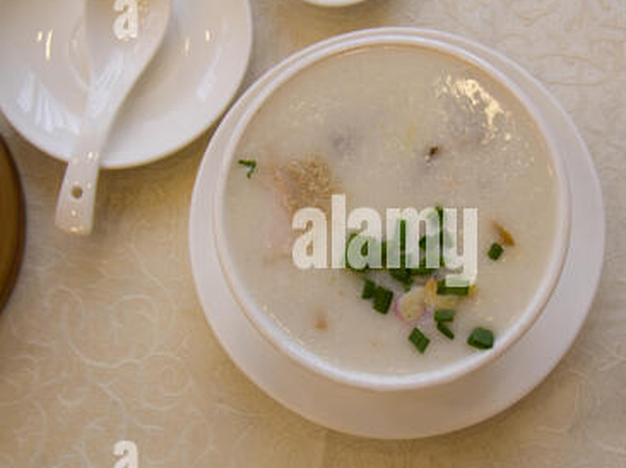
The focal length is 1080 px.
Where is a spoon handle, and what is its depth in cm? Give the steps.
Pixel: (81, 183)
Edges: (72, 233), (91, 123)
Size in pixels = √((91 − 72)² + (233 − 123)²) = 112 px
Actual size ≈ 5.7 cm
Depth = focal length × actual size ÷ size in pixels = 1080 × 5.7 ÷ 112 = 55.0 cm
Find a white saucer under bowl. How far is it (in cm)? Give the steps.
Pixel: (430, 400)
Edges: (221, 339), (601, 253)
Size in pixels = √((601 − 221)² + (339 − 253)²) = 390 px
Actual size ≈ 19.1 cm
Depth = focal length × actual size ÷ size in pixels = 1080 × 19.1 ÷ 390 = 52.9 cm
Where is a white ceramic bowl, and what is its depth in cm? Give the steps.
Pixel: (375, 378)
Edges: (289, 67), (478, 368)
Size in pixels = √((478 − 289)² + (368 − 67)²) = 355 px
Actual size ≈ 15.8 cm
Depth = focal length × actual size ÷ size in pixels = 1080 × 15.8 ÷ 355 = 48.1 cm
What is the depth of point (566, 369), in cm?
55.6
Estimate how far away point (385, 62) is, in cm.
51.4
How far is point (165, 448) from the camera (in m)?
0.555
